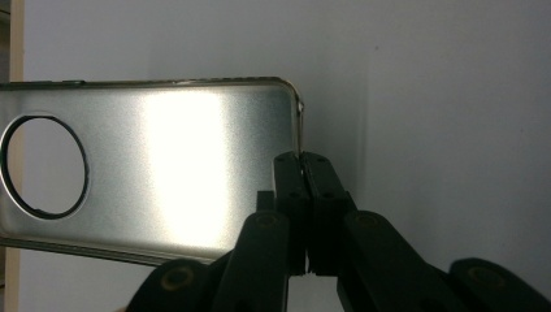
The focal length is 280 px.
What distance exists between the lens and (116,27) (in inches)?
9.27

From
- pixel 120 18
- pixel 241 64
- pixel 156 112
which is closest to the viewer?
pixel 156 112

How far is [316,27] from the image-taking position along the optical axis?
15.0cm

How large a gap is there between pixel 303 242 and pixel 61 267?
299mm

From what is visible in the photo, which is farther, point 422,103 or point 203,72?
point 203,72

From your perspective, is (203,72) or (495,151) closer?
(495,151)

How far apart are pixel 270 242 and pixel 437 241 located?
9.3cm

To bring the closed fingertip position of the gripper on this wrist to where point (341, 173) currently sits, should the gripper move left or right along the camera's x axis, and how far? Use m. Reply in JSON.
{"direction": "right", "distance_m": 0.023}

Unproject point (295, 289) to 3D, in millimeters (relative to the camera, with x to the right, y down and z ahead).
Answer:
(11, 71, 151)

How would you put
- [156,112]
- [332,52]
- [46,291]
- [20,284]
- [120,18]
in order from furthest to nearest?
[20,284] → [46,291] → [120,18] → [332,52] → [156,112]

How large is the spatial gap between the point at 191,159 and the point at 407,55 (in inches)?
4.16

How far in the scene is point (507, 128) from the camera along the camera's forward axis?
110 millimetres

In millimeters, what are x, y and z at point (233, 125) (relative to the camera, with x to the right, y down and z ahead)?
(-15, -11, 97)

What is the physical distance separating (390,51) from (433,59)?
1.9cm

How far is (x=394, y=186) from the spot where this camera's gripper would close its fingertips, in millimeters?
48

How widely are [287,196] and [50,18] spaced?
354 mm

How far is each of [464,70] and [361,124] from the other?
0.154 feet

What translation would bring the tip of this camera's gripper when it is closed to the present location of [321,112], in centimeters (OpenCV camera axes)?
(1.4, -3.0, 3.4)

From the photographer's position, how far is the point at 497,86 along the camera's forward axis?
4.41 inches

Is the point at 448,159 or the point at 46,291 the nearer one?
the point at 448,159

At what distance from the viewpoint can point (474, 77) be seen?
0.116 m

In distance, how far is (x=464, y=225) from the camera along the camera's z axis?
0.379 feet

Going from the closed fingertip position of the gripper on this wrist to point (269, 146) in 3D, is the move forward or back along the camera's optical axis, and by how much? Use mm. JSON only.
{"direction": "back", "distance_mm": 18}

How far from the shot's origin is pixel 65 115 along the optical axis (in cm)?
11.9

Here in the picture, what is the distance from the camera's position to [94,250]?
0.423ft

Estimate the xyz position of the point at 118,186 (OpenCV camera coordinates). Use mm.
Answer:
(-66, 13, 118)

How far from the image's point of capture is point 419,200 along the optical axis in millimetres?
124
